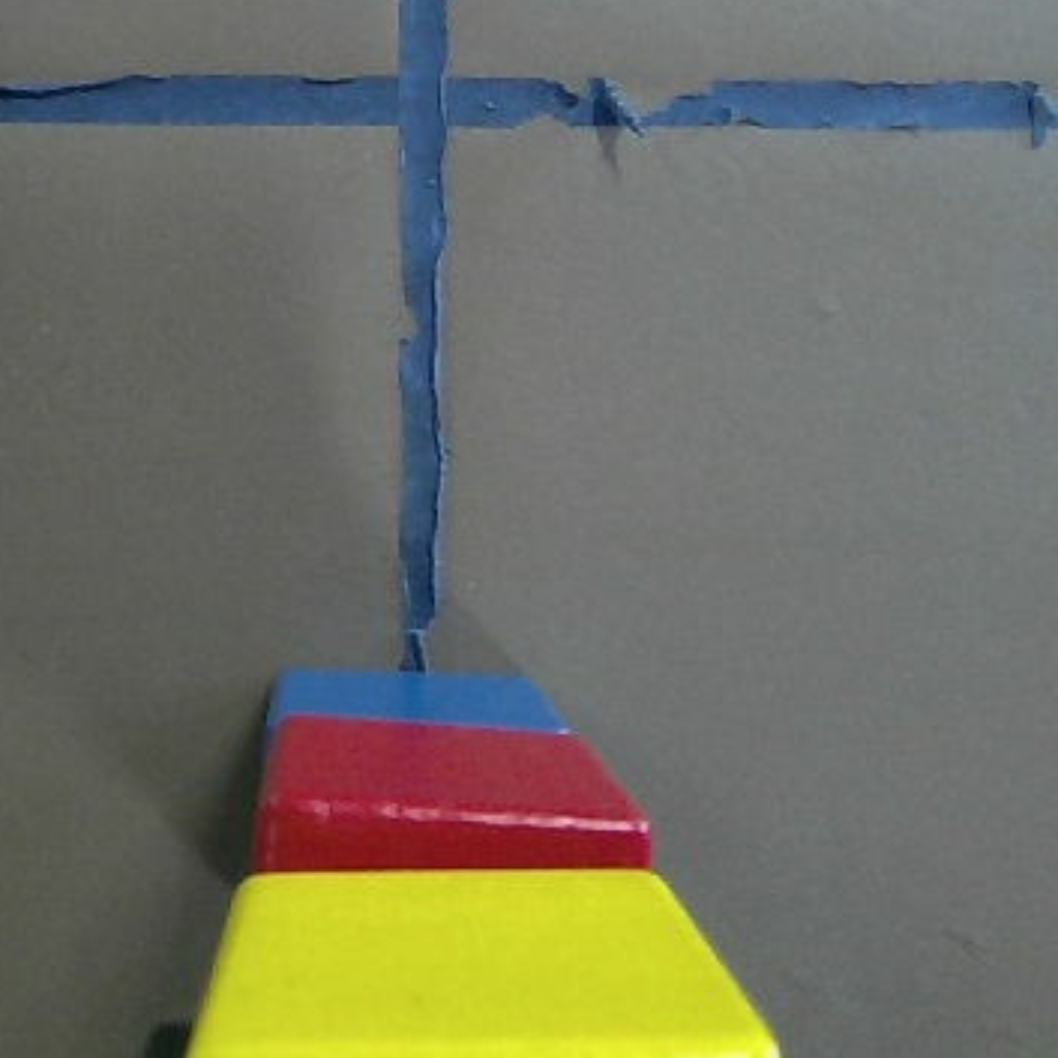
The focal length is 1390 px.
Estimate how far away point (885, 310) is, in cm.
28.4
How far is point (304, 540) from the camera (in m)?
0.277
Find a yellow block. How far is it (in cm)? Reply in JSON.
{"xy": [358, 963], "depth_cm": 14.8}
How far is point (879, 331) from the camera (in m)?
0.284
